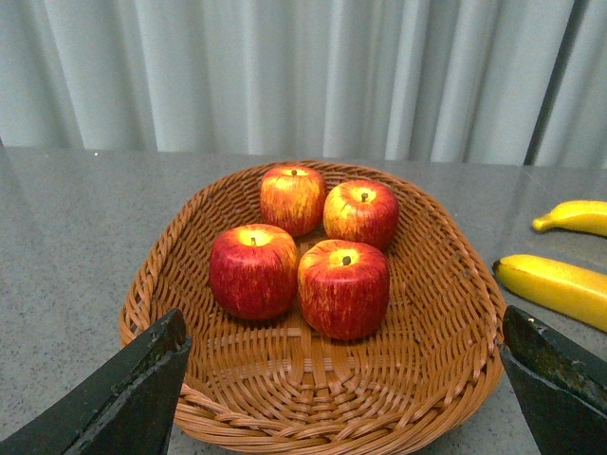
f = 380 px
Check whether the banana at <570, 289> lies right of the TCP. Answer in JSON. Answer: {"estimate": true}
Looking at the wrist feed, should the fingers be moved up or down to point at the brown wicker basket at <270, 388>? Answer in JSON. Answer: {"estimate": "down"}
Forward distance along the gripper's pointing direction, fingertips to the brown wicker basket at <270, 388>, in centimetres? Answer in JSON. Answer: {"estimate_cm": 8.3}
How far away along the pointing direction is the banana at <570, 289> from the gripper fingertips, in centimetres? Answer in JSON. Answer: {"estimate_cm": 16.7}
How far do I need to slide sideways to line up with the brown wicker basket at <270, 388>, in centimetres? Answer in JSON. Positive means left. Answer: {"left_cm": 3.0}
